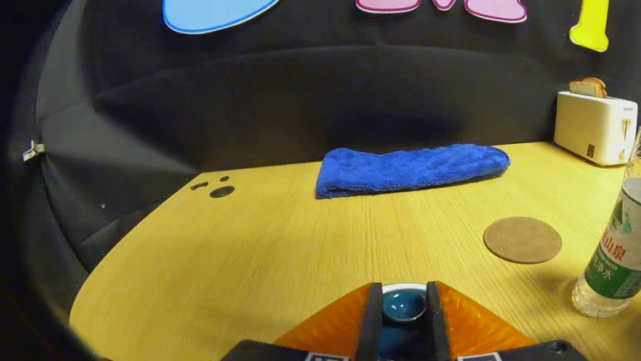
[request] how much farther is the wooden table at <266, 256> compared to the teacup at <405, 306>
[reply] 0.200 metres
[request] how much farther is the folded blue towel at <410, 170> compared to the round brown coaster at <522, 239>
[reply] 0.254 metres
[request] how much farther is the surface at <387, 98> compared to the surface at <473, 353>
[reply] 0.454 metres
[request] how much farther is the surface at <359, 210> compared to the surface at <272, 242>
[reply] 0.053 metres
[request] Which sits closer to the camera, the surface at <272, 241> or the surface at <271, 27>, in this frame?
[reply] The surface at <272, 241>
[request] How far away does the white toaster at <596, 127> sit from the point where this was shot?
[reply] 0.325 metres
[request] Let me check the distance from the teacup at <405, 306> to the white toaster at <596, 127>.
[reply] 0.591 metres
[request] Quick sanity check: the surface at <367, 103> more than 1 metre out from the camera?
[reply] No
